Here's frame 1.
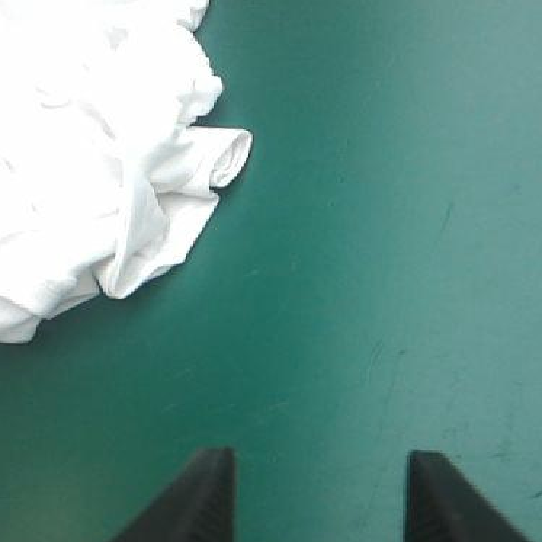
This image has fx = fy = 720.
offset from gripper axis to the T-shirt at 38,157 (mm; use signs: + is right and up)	(-146, 15)
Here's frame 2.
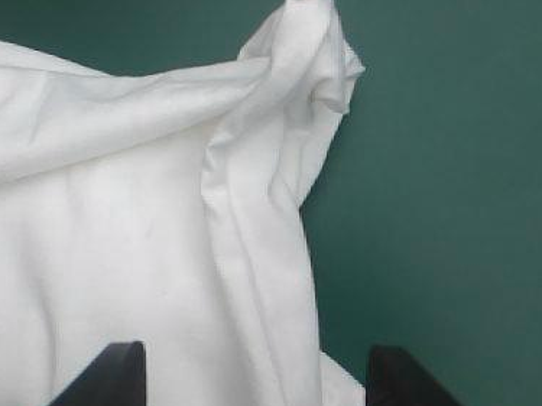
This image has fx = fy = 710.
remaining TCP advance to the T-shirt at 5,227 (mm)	116
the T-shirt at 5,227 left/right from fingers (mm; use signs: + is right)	-82
